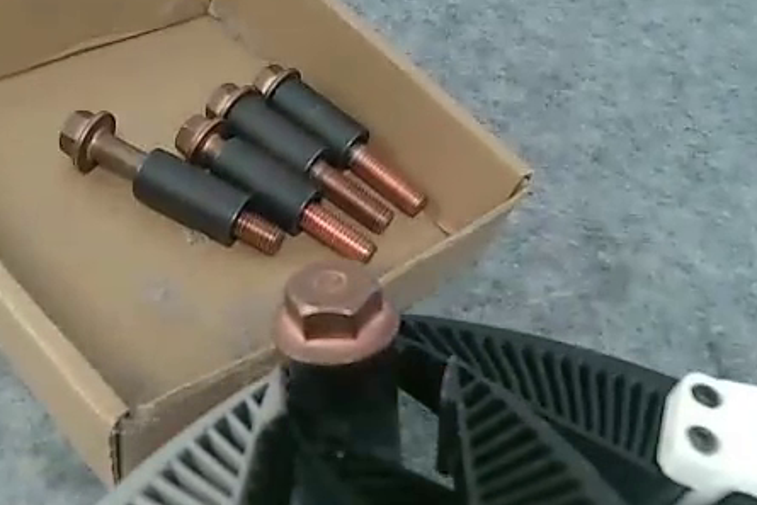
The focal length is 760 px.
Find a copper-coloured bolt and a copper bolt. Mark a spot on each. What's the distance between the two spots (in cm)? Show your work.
Copper-coloured bolt: at (284, 194), depth ≈ 25.2 cm
Copper bolt: at (337, 318), depth ≈ 12.3 cm
Gap across the image ≈ 4.6 cm
Depth gap = 25.2 - 12.3 = 12.9 cm
Straight-line distance = √(gap across the image² + depth gap²) = √(4.6² + 12.9²) = 13.7 cm
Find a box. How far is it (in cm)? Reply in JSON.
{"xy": [133, 322], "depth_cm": 22.8}
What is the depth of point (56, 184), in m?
0.250
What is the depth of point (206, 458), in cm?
10.4
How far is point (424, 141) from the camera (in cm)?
27.3
